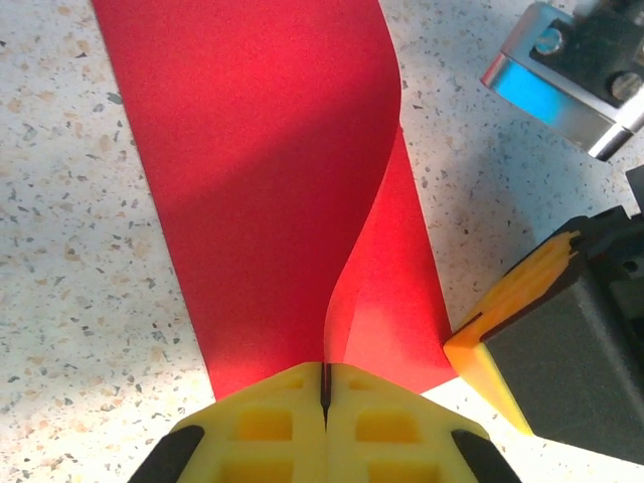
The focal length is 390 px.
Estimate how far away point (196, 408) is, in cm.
13.5
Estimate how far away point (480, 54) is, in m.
0.163
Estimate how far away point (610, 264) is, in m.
0.101
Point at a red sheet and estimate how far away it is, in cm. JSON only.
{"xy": [263, 105], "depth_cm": 13.9}
